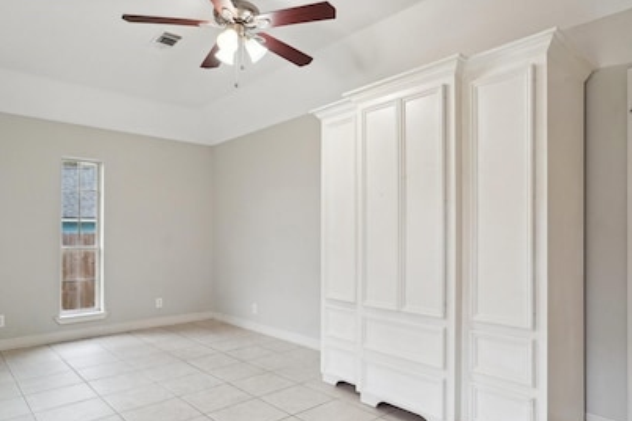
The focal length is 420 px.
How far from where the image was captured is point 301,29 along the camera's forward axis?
3.58m

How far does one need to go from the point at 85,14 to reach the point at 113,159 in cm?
222

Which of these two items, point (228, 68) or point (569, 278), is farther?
point (228, 68)

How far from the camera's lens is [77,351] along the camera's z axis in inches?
173

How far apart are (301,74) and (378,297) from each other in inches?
97.5

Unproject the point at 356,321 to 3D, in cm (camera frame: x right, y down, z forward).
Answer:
(31, 86, 314)

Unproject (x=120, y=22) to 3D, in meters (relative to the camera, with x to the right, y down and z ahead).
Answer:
(-1.60, -1.53, 3.53)

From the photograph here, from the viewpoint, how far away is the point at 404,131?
2.83 m

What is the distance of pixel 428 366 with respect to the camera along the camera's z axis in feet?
8.60

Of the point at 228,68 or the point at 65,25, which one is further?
the point at 228,68

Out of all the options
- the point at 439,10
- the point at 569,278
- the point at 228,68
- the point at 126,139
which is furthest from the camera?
the point at 126,139

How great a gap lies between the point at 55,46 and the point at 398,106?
10.4 ft

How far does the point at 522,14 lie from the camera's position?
2.77m

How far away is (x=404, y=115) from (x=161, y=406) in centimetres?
272

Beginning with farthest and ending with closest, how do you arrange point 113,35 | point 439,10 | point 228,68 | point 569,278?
point 228,68
point 113,35
point 439,10
point 569,278

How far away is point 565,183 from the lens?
2.42 meters

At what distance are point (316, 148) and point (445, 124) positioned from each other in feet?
6.82

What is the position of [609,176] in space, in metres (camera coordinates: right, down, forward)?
(1.83, -0.20, 2.56)

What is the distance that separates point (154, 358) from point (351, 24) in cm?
361

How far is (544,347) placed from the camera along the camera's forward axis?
2.18 metres

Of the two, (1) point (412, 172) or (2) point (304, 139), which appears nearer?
(1) point (412, 172)

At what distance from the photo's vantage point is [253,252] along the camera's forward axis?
535 centimetres

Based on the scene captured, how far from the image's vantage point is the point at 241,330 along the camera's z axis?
528 cm
